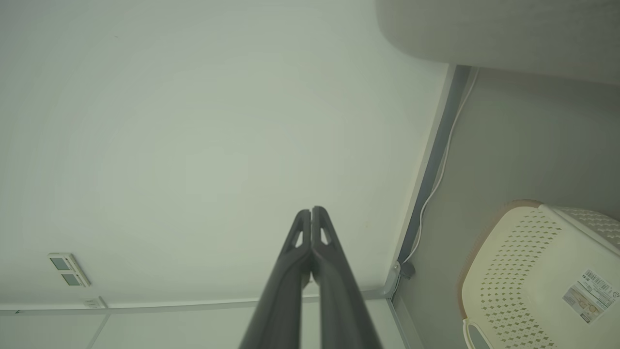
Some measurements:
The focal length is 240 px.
Camera-wise, the basket seen at (533, 271) or the surface at (86, 268), which is closer?
=> the basket seen at (533, 271)
Of the two, the surface at (83, 312) and the surface at (328, 128), which one is farther back?
=> the surface at (83, 312)
how far is the surface at (462, 289) from the basket seen at (533, 271) in real life
A rough figure will do.
=> 142 millimeters
For the surface at (462, 289) and the surface at (496, 217), how much farther from the camera is the first? A rough figure will do.
=> 83 millimeters
In this picture, how far from the camera is the surface at (539, 192)? A rough figure will do.
=> 467 millimeters
How far is the surface at (328, 128) from the surface at (539, 192)? A rough figure will do.
=> 513 millimeters
What's the range from the camera to the surface at (534, 227)? A rough figure will do.
=> 410 millimeters
Please estimate how far the surface at (86, 268) lies from the surface at (534, 227). A rough figure will do.
=> 1341 millimeters
